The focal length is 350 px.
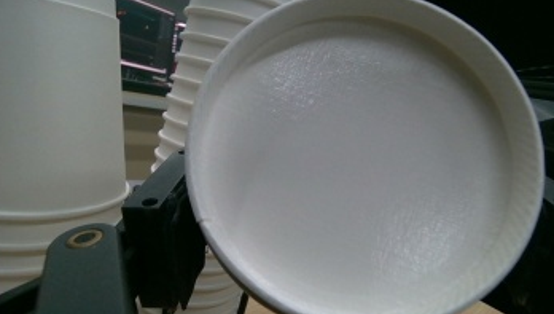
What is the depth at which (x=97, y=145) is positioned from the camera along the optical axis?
188 mm

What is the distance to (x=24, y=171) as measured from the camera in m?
0.167

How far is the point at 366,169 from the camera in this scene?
81 millimetres

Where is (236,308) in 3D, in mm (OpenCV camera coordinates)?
(-33, 125, 286)

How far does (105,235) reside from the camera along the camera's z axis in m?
0.072

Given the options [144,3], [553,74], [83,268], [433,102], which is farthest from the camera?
[144,3]

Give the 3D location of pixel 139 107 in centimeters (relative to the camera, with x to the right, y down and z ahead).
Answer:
(-62.3, -22.5, 161.9)

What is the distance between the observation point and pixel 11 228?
16.8 cm

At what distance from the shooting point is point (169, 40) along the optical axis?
2.026 metres

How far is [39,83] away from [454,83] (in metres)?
0.174

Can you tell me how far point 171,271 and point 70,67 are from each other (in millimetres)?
138

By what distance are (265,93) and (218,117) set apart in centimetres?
1.3

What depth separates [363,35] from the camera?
0.285ft

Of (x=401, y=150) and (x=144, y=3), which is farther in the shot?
(x=144, y=3)

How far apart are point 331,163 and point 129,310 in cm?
5.0

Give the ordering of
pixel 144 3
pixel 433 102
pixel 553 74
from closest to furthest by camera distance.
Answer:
pixel 433 102 < pixel 553 74 < pixel 144 3

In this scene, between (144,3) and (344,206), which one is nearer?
(344,206)

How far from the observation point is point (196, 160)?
0.077 m

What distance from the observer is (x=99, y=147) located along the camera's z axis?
0.621ft

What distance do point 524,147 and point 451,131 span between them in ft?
0.054

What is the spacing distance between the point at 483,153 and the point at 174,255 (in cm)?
7.5

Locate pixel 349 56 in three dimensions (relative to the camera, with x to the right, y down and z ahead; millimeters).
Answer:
(18, -25, 87)

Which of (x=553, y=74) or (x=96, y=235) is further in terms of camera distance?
(x=553, y=74)
